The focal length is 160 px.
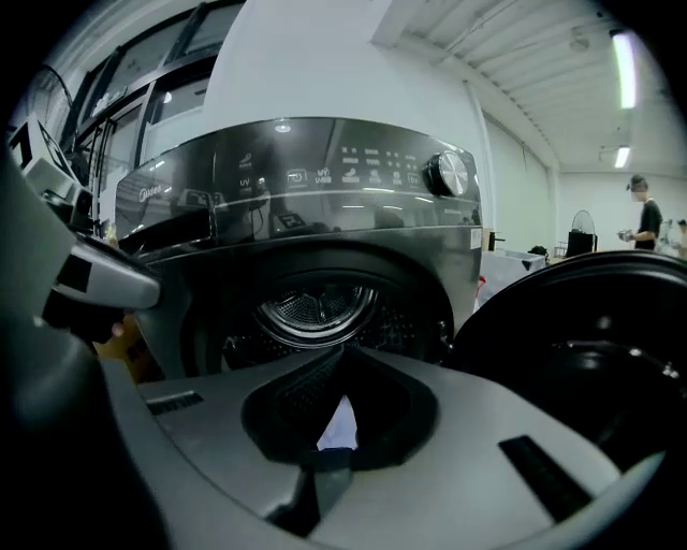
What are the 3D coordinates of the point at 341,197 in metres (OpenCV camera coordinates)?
(-0.005, -0.073, 0.158)

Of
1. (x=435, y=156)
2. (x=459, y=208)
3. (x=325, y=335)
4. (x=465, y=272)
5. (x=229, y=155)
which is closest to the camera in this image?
(x=229, y=155)

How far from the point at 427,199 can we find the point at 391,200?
0.056 metres

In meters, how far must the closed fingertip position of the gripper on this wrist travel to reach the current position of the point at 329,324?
0.615

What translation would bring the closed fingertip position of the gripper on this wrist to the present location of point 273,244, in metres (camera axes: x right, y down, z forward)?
(-0.066, -0.077, 0.046)

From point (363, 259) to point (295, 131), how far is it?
15.7 cm

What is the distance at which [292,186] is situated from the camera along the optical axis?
0.145 metres

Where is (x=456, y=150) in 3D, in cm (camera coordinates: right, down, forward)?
(17.4, -18.6, 19.4)

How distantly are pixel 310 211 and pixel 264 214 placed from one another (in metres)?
0.046

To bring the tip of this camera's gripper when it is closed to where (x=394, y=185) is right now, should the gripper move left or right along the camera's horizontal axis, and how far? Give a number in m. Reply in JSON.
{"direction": "right", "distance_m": 0.062}

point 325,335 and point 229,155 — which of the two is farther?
point 325,335

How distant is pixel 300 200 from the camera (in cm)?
14.9

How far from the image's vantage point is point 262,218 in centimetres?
14.5

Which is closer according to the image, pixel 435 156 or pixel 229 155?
pixel 229 155

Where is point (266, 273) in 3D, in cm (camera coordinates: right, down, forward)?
(-8.4, 0.5, 16.1)

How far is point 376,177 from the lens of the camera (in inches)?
6.44

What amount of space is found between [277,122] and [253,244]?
0.428ft

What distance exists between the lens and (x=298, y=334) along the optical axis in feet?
2.137

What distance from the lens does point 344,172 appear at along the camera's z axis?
0.154 meters

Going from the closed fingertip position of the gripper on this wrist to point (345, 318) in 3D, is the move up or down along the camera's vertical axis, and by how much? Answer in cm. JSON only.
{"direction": "down", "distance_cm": 16.7}

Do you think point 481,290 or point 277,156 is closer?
point 277,156

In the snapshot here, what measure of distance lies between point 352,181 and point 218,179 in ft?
0.452

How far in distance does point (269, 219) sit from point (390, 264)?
0.470 ft

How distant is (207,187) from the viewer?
12.4 cm

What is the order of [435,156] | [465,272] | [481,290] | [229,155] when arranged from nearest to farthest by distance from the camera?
1. [229,155]
2. [435,156]
3. [465,272]
4. [481,290]

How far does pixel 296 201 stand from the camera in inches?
5.87

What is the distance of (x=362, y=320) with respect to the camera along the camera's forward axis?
2.242 ft
